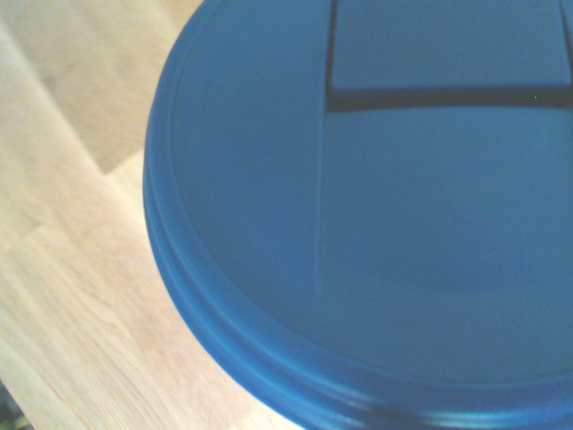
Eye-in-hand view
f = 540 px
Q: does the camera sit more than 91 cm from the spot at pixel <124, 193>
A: No
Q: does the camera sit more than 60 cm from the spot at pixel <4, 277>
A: No
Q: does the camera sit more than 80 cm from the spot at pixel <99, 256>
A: No
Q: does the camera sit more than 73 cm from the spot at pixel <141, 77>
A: No
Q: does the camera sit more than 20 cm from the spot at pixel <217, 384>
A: Yes
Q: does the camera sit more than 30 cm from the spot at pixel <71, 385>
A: Yes
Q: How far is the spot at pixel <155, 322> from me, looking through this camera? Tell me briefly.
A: The depth is 38.9 cm.
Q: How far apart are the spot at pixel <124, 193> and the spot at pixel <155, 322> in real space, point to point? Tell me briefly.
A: I'd say 9.5 cm.
